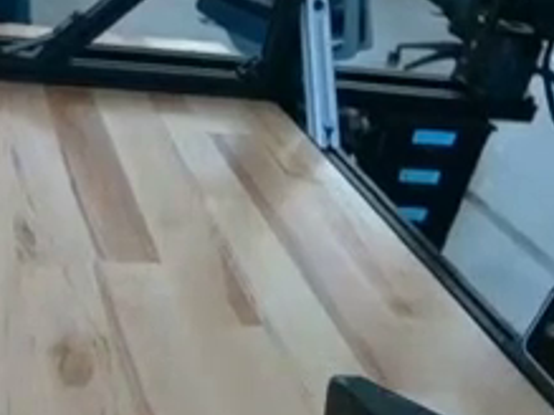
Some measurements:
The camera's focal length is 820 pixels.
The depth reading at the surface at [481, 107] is 35.0 inches.
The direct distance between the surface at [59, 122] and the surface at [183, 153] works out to 4.1 inches.
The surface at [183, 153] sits 25.7 inches from the camera.
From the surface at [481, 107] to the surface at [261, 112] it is 9.5 inches.
